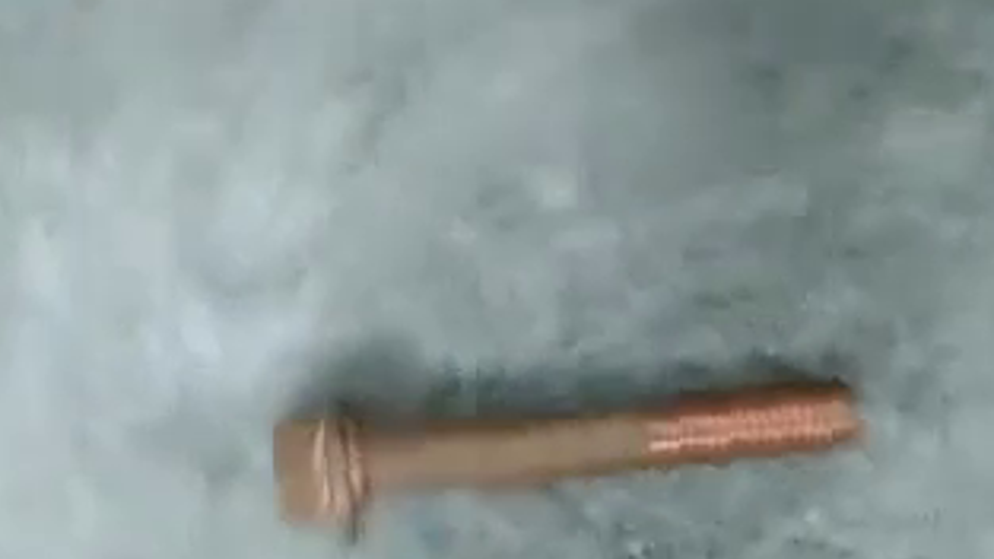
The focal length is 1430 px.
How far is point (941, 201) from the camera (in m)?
0.184
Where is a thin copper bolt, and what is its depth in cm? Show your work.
Location: (335, 462)
Opposite edges: (277, 475), (854, 438)
Size in pixels = sqrt((854 - 277)**2 + (475 - 438)**2) = 578 px
True size ~ 7.8 cm
Depth = focal length * true size / size in pixels = 1430 * 7.8 / 578 = 19.3 cm
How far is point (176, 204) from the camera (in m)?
0.181
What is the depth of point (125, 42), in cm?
17.3
